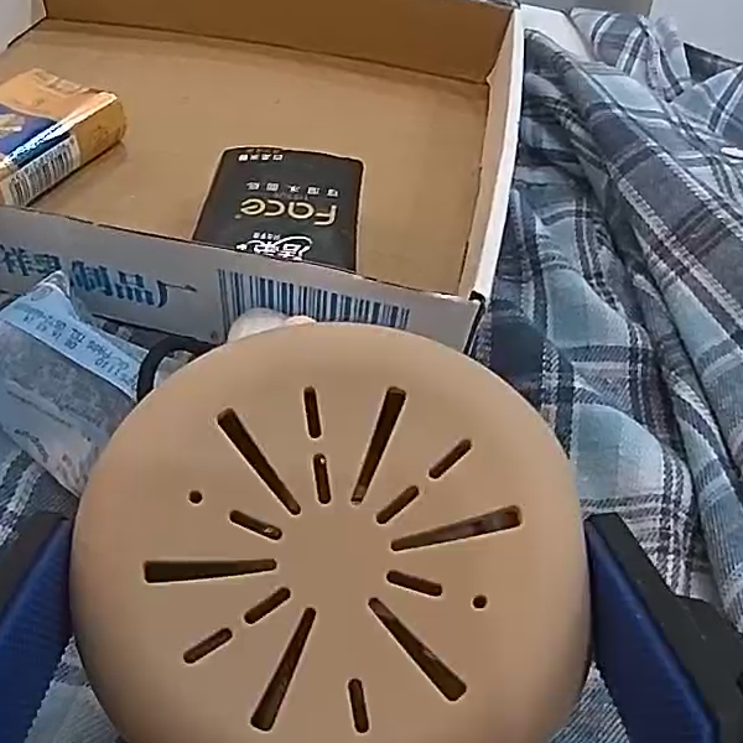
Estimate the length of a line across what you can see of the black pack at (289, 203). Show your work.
True size ≈ 4.7 cm
Endpoints: (209, 190), (358, 215)
Size in pixels = sqrt((358 - 209)^2 + (215 - 190)^2) = 151 px
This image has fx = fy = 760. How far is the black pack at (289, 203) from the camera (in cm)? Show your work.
Distance = focal length * true size / size in pixels = 760 * 4.7 / 151 = 23.7 cm
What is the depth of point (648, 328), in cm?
22.4
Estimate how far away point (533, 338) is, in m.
0.212
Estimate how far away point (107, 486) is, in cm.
10.9
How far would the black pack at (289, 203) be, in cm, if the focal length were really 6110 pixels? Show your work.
Distance = focal length * true size / size in pixels = 6110 * 4.7 / 151 = 190.2 cm
